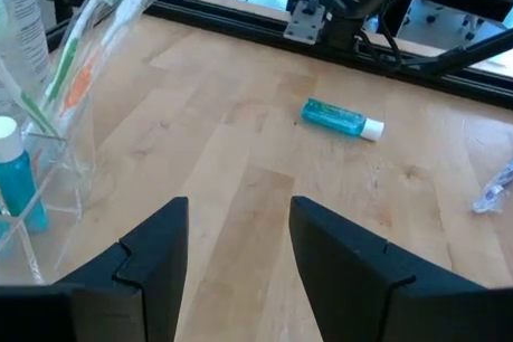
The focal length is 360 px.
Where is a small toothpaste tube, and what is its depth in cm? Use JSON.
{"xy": [324, 114], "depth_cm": 41.3}
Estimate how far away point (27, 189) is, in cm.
24.1
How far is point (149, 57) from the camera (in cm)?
50.2
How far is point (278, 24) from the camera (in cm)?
60.1
